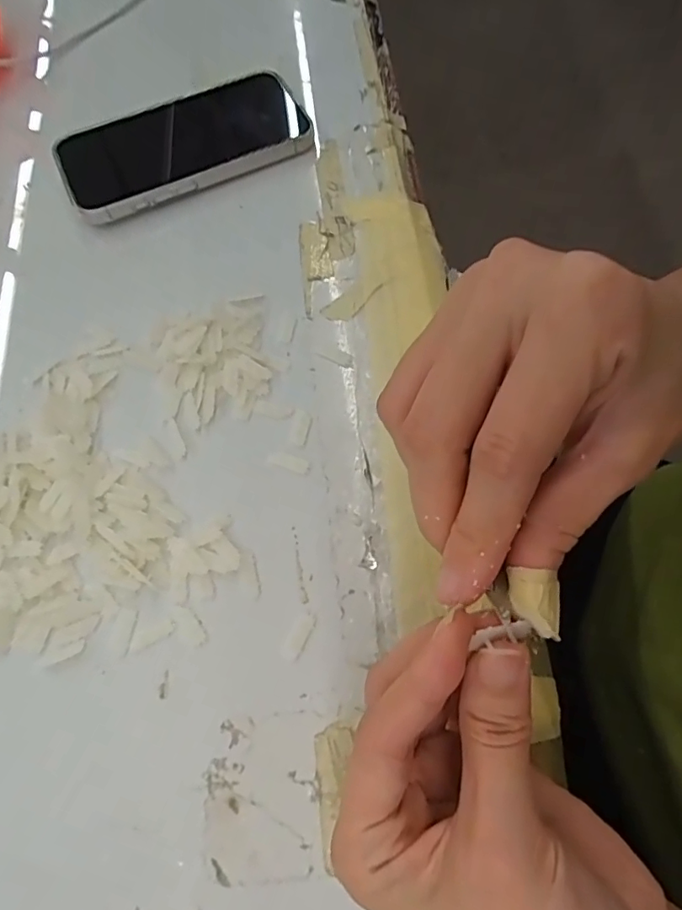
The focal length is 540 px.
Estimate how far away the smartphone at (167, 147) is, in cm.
32.8
